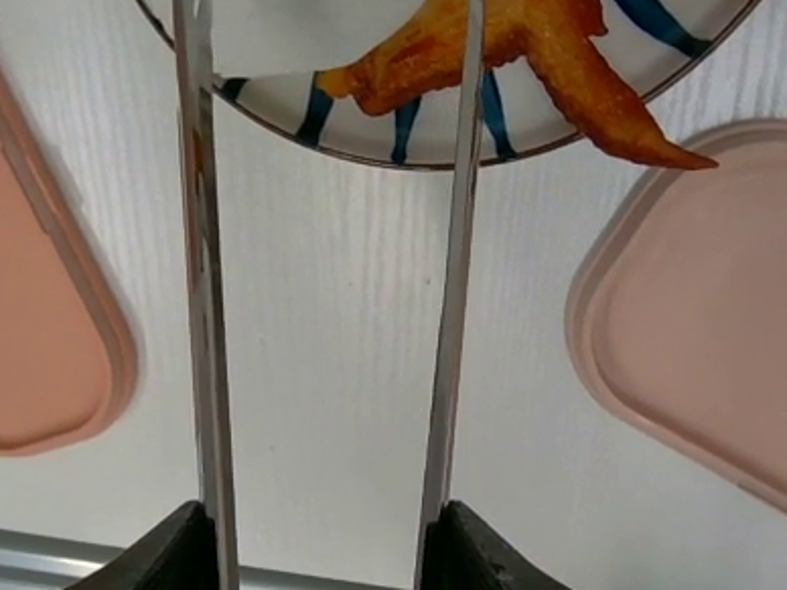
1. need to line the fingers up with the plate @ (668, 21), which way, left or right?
Right.
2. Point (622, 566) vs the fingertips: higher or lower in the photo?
Lower.
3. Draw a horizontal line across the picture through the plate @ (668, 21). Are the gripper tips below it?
Yes.
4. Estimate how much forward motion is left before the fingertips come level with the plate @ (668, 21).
131 millimeters.
